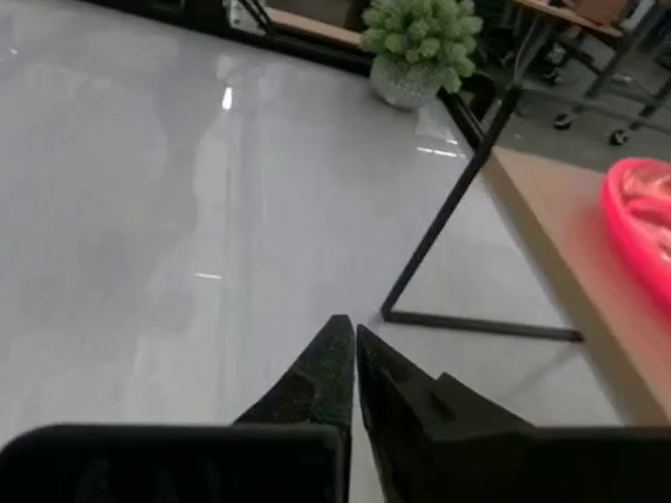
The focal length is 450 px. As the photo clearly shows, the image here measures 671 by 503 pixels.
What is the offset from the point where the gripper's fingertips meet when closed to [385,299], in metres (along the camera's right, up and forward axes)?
(0.032, -0.016, 0.224)

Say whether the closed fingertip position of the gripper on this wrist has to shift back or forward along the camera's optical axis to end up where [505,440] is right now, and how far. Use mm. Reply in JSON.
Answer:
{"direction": "back", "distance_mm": 69}

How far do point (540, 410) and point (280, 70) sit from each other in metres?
0.48

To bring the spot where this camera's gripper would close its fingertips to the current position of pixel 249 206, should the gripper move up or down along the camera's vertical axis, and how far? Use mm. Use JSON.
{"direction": "up", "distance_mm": 57}

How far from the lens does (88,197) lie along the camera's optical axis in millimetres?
320

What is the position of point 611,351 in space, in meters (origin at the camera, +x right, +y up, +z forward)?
(0.098, -0.035, 0.168)

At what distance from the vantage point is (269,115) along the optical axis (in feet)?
1.62

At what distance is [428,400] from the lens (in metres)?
0.07

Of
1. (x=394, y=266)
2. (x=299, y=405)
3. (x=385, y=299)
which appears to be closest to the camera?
(x=299, y=405)

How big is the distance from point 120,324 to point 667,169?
0.32m

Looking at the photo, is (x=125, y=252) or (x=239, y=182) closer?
(x=125, y=252)

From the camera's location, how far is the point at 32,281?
0.26 meters

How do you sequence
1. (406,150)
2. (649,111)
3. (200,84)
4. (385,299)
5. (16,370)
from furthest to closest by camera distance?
(649,111) → (406,150) → (200,84) → (385,299) → (16,370)

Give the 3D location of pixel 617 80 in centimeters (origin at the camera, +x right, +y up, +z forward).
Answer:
(204.7, 125.1, 345.3)

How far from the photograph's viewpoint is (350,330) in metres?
0.10

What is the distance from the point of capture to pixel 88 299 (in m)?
0.26

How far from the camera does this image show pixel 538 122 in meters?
3.18

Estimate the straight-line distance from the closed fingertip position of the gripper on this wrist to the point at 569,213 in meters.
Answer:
0.16

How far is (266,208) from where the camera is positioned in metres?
0.38

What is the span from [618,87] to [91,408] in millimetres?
4076

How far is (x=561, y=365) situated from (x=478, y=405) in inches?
13.85

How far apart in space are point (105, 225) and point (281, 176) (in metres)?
0.17

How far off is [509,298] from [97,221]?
13.44 inches

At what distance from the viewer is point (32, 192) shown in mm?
304

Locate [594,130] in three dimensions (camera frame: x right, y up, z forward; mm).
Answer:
(1878, 881, 3435)
